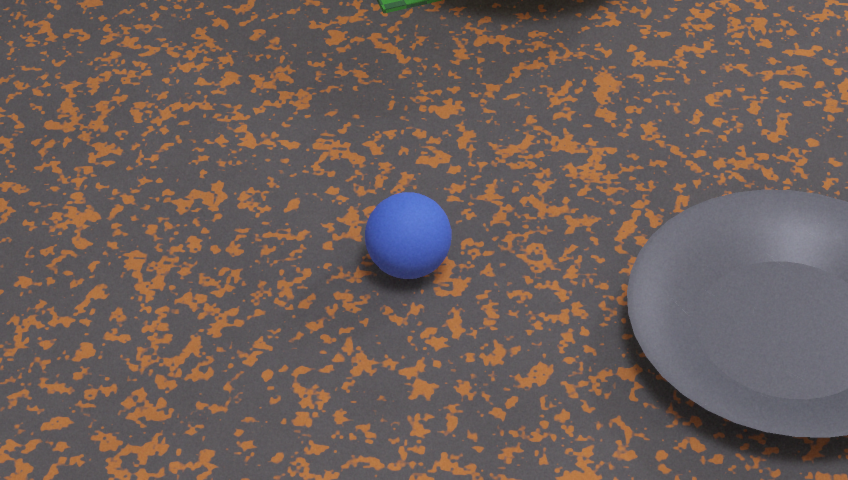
Input: Report the depth value at the ball at (408, 235). I need it in inches.
Output: That's 31.2 in.
Input: Give me the depth of the point at (524, 233). I need it in inches.
Output: The depth is 33.0 in.
Input: Tell me which of the point at (133, 44) and the point at (703, 360) sits nearer to the lens.
Output: The point at (703, 360) is nearer.
Input: Could you estimate how far the point at (587, 266) is from the camera (inches)?
Output: 32.4 in, roughly.
Input: Answer this for the image: the point at (152, 88) closer to the camera than the point at (295, 407)? Write 1 for yes and 0 for no.
Output: 0
Input: Estimate how far from the lens the point at (591, 258) is. I need it in inches.
Output: I'd estimate 32.6 in.
